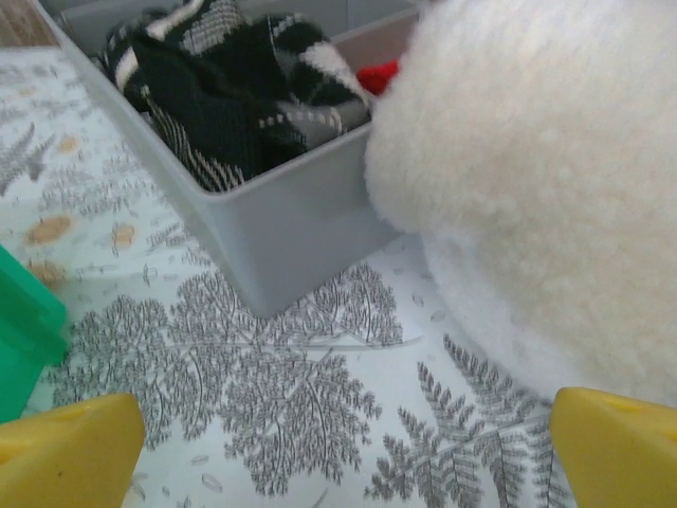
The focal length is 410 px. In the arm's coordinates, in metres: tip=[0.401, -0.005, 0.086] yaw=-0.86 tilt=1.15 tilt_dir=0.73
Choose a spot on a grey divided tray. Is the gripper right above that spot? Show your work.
Grey divided tray: pixel (299, 222)
Where the gripper would land: (354, 482)
Gap right in the image ~ -0.017 m
Gap up in the image ~ 0.077 m
Image right, in the arm's axes = (cos(yaw), sin(yaw)) = (cos(-0.86), sin(-0.86)) = (0.652, -0.758)
Image up, in the arm's axes = (-sin(yaw), cos(yaw)) = (0.758, 0.652)
Move = gap right * image right + gap up * image up = -0.017 * (0.652, -0.758) + 0.077 * (0.758, 0.652) = (0.047, 0.063) m
Goal = tip + move = (0.401, -0.005) + (0.047, 0.063) = (0.448, 0.058) m
Length of the move = sqrt(0.047**2 + 0.063**2) = 0.079 m
Lined up (within 0.02 m)? 0.079 >= 0.02, so no
